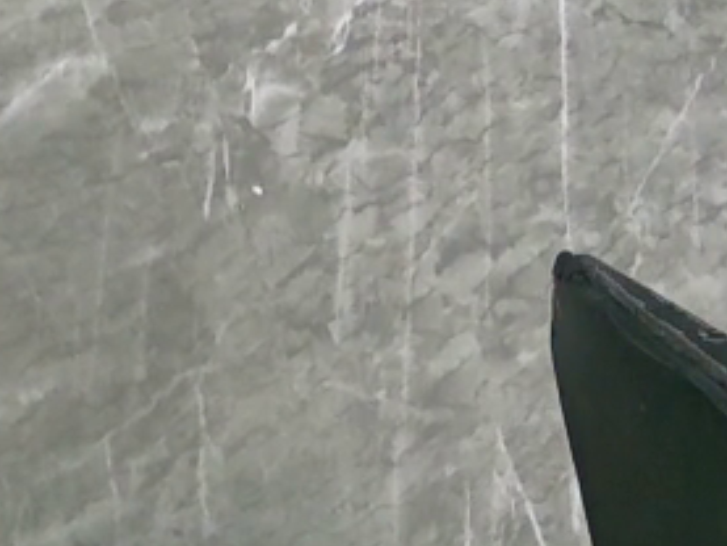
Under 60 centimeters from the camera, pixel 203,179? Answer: yes
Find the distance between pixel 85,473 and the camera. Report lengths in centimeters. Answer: Depth: 31.4 centimeters.
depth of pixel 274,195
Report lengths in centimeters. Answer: The depth is 36.4 centimeters.
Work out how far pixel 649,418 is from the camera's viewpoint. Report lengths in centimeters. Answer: Roughly 11.4 centimeters.
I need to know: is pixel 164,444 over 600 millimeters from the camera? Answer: no
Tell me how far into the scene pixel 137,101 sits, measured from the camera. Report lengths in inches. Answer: Looks like 13.5 inches.
